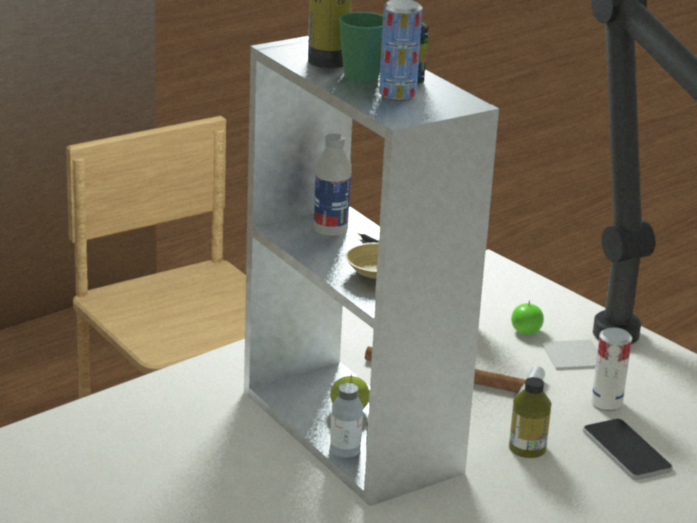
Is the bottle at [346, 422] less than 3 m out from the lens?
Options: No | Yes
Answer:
Yes
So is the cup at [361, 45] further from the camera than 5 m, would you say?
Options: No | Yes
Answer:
No
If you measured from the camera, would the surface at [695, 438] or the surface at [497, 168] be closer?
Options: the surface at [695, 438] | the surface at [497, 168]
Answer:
the surface at [695, 438]
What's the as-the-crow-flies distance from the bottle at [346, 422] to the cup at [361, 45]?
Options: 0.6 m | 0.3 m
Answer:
0.6 m
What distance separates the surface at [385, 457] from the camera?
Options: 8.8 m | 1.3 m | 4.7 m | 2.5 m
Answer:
2.5 m
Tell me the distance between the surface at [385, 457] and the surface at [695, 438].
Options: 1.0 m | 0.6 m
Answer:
0.6 m
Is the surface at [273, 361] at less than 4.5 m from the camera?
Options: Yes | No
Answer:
Yes
